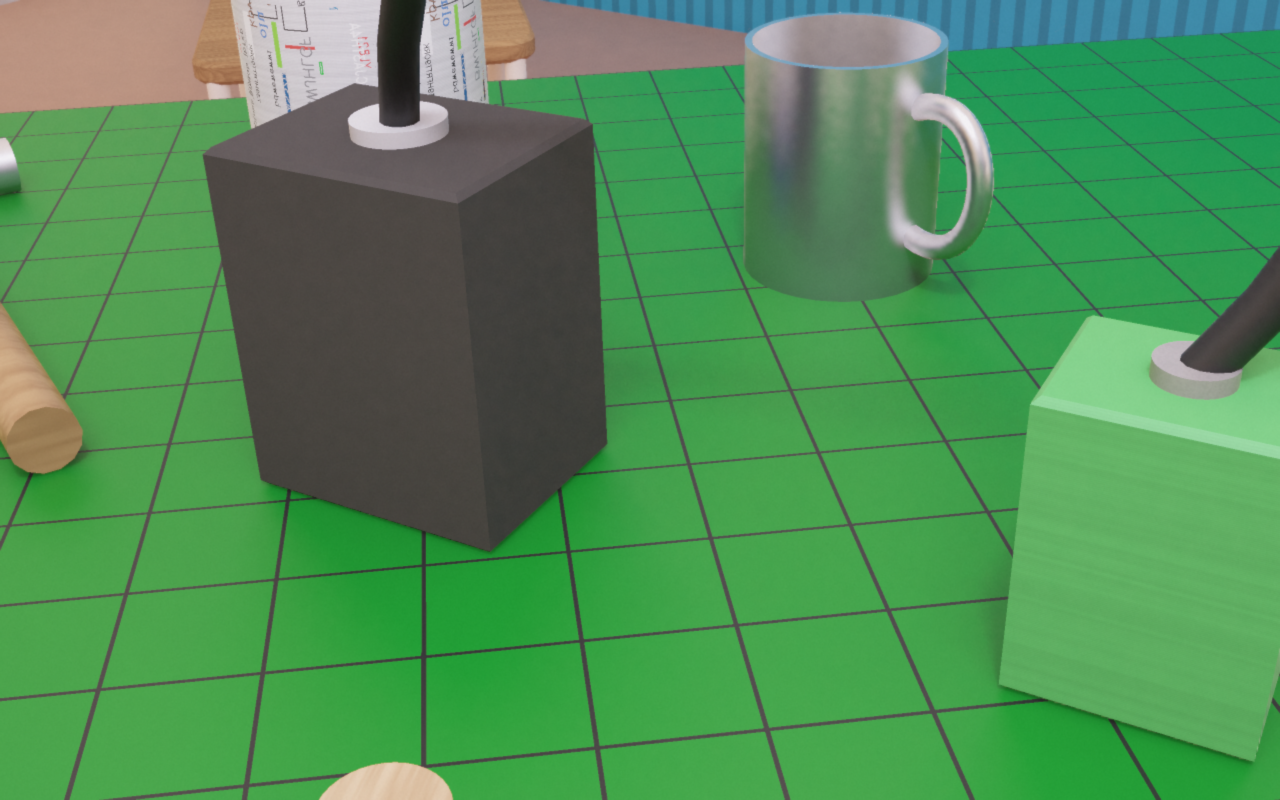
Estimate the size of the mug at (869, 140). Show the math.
Physical size ≈ 12.4 cm
Opposite edges: (869, 13), (869, 299)
Size in pixels = 299 − 13 = 286 px
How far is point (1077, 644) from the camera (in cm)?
38.7
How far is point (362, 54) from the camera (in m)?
0.511
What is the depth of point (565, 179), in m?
0.457
